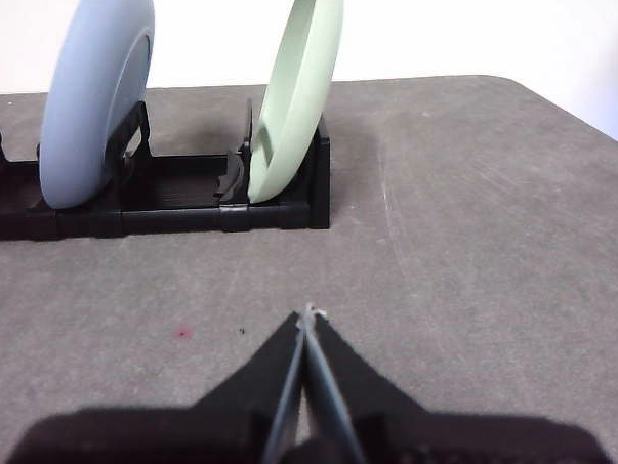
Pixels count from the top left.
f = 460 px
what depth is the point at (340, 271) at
33.9 cm
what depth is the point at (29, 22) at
63.7 cm
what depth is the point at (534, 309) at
30.5 cm
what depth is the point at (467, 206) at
41.4 cm
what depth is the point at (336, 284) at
32.8 cm
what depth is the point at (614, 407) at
24.5 cm
